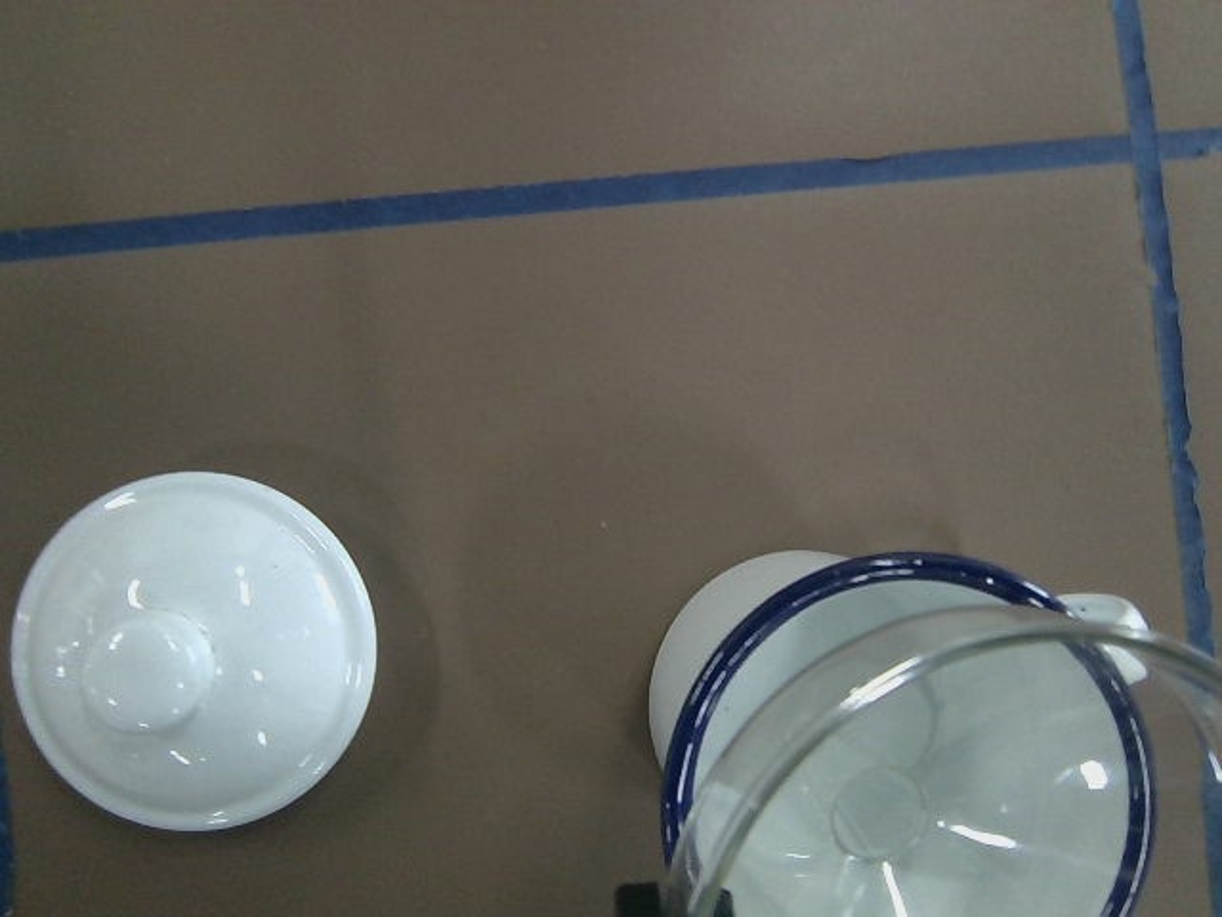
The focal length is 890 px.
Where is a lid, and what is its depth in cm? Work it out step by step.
Pixel: (226, 640)
Opposite edges: (193, 472), (193, 830)
Size in the image = 830 - 472 = 358 px
True size: about 11.6 cm
Distance from the camera = focal length * true size / size in the image = 890 * 11.6 / 358 = 28.8 cm
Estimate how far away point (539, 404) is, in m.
0.318
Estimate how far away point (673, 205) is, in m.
0.321
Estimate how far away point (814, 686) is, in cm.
20.2
